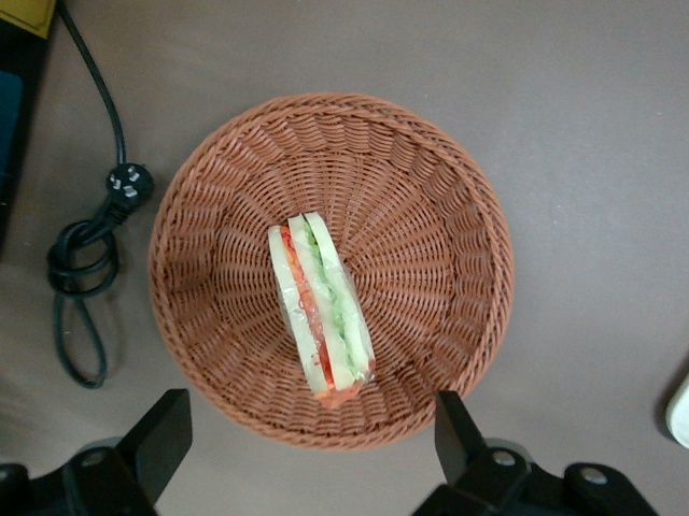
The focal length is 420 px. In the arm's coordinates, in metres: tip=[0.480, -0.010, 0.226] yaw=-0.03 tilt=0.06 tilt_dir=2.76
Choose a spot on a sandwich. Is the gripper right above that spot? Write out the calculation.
Sandwich: pixel (320, 312)
Spot straight below the gripper: (339, 308)
Gap right in the image ≈ -0.014 m
Gap up in the image ≈ -0.002 m
Image right, in the arm's axes = (cos(yaw), sin(yaw)) = (cos(-0.03), sin(-0.03)) = (1.000, -0.030)
Image up, in the arm's axes = (-sin(yaw), cos(yaw)) = (0.030, 1.000)
Move = gap right × image right + gap up × image up = -0.014 × (1.000, -0.030) + (-0.002) × (0.030, 1.000) = (-0.014, -0.002) m
Target = tip + move = (0.480, -0.010) + (-0.014, -0.002) = (0.466, -0.012) m
Length of the move = √((-0.014)² + (-0.002)²) = 0.014 m
Lined up (within 0.02 m)? 0.014 < 0.02, so yes
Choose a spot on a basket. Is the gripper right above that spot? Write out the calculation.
Basket: pixel (431, 192)
Spot straight below the gripper: (339, 308)
Gap right in the image ≈ 0.075 m
Gap up in the image ≈ 0.082 m
Image right, in the arm's axes = (cos(yaw), sin(yaw)) = (cos(-0.03), sin(-0.03)) = (1.000, -0.030)
Image up, in the arm's axes = (-sin(yaw), cos(yaw)) = (0.030, 1.000)
Move = gap right × image right + gap up × image up = 0.075 × (1.000, -0.030) + 0.082 × (0.030, 1.000) = (0.077, 0.080) m
Target = tip + move = (0.480, -0.010) + (0.077, 0.080) = (0.557, 0.070) m
Length of the move = √(0.077² + 0.080²) = 0.111 m
Lined up (within 0.02 m)? 0.111 ≥ 0.02, so no
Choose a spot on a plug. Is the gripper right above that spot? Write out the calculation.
Plug: pixel (129, 186)
Spot straight below the gripper: (339, 308)
Gap right in the image ≈ -0.182 m
Gap up in the image ≈ 0.092 m
Image right, in the arm's axes = (cos(yaw), sin(yaw)) = (cos(-0.03), sin(-0.03)) = (1.000, -0.030)
Image up, in the arm's axes = (-sin(yaw), cos(yaw)) = (0.030, 1.000)
Move = gap right × image right + gap up × image up = -0.182 × (1.000, -0.030) + 0.092 × (0.030, 1.000) = (-0.179, 0.097) m
Target = tip + move = (0.480, -0.010) + (-0.179, 0.097) = (0.301, 0.087) m
Length of the move = √((-0.179)² + 0.097²) = 0.204 m
Lined up (within 0.02 m)? 0.204 ≥ 0.02, so no
